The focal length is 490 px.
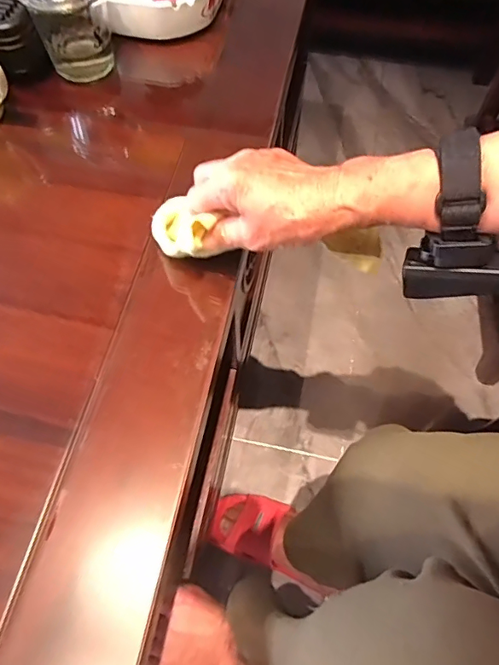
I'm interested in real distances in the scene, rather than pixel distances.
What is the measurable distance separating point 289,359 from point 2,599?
676 millimetres

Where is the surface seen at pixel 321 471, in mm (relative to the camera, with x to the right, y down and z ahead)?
(122, 235, 843)

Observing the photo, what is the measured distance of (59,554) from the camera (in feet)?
1.042

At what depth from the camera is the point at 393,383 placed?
921mm

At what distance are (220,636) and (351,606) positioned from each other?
0.332 m

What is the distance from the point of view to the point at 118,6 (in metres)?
0.523

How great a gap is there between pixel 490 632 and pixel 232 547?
582mm

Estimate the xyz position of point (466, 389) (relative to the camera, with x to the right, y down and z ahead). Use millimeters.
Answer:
(405, 104, 916)

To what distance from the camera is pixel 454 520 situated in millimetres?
340

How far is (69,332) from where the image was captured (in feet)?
1.280

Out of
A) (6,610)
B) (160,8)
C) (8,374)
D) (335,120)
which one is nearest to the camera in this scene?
(6,610)

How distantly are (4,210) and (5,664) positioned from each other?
358 millimetres

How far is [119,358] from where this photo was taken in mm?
382

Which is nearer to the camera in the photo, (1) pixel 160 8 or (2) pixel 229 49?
(1) pixel 160 8

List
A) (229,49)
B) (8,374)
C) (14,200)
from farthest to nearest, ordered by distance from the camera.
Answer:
1. (229,49)
2. (14,200)
3. (8,374)

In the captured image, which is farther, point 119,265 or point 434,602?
point 119,265

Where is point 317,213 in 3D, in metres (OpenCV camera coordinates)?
(0.044, -0.077, 0.309)

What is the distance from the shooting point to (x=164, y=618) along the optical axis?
0.477 m

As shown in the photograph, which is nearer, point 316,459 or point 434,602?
point 434,602

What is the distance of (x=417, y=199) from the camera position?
0.960 ft

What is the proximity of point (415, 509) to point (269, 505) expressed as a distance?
1.488ft

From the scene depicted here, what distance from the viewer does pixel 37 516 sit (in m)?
0.329

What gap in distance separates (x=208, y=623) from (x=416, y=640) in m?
0.354
